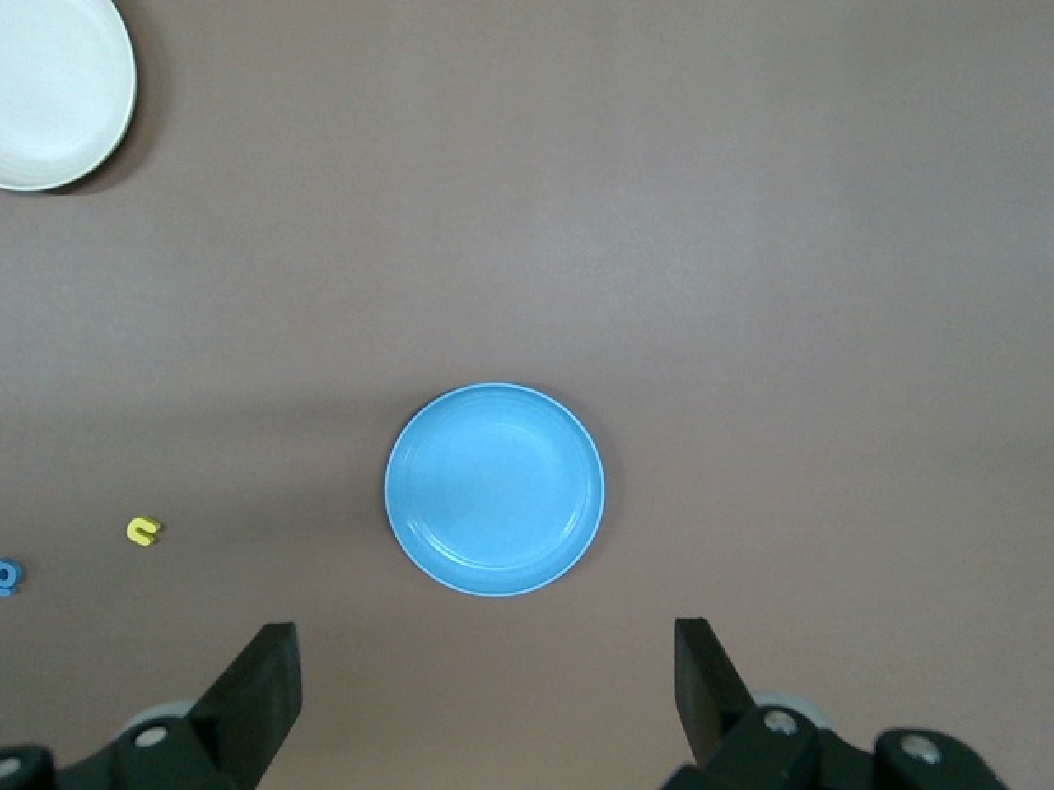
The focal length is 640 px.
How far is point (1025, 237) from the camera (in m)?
0.572
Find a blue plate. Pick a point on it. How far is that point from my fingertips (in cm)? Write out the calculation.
Where the fingertips would meet: at (488, 629), depth ≈ 16.4 cm
Blue plate: at (496, 473), depth ≈ 59.0 cm
Forward = object depth − fingertip depth = 59.0 − 16.4 = 42.6 cm
Right of the fingertips ≈ -2.1 cm
Down from the fingertips ≈ 1.0 cm
Total distance = √(forward² + right² + down²) = √(42.6² + (-2.1)² + 1.0²) = 42.7 cm
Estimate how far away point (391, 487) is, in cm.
57.4
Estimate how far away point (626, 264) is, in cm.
57.2
